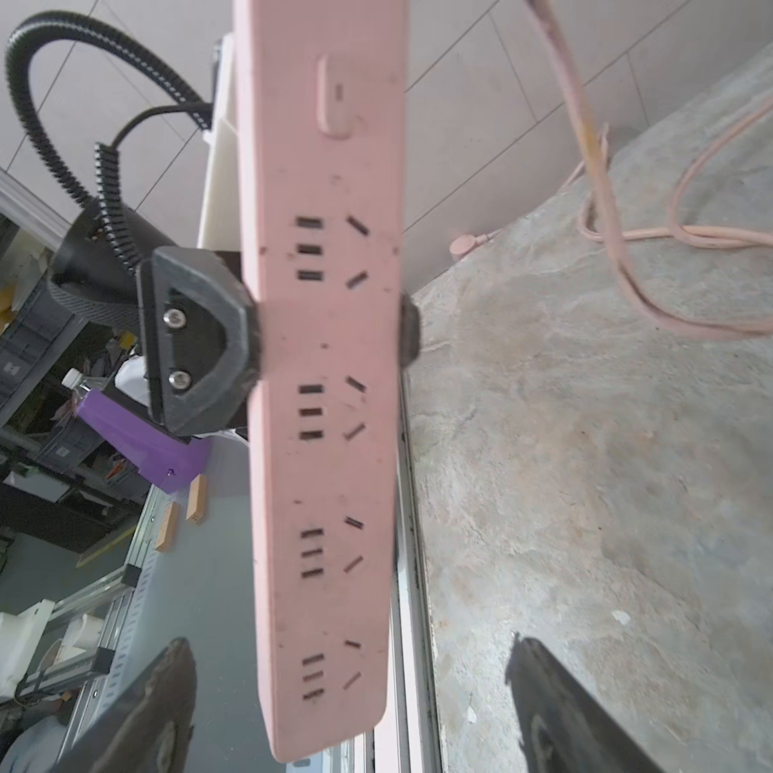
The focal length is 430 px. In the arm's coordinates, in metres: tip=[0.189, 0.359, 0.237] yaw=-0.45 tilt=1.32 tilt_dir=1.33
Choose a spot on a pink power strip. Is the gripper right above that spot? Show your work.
Pink power strip: pixel (320, 52)
Going straight down, the gripper lands: below the image
Offset right in the image ~ 0.046 m
Offset up in the image ~ 0.108 m
Image right, in the arm's axes = (cos(yaw), sin(yaw)) = (cos(-0.45), sin(-0.45)) = (0.900, -0.435)
Image up, in the arm's axes = (-sin(yaw), cos(yaw)) = (0.435, 0.900)
Move = offset right * image right + offset up * image up = 0.046 * (0.900, -0.435) + 0.108 * (0.435, 0.900) = (0.088, 0.077) m
Goal = tip + move = (0.189, 0.359) + (0.088, 0.077) = (0.277, 0.436) m
Distance to move = sqrt(0.088**2 + 0.077**2) = 0.117 m
Lined up (within 0.02 m)? 0.117 >= 0.02, so no
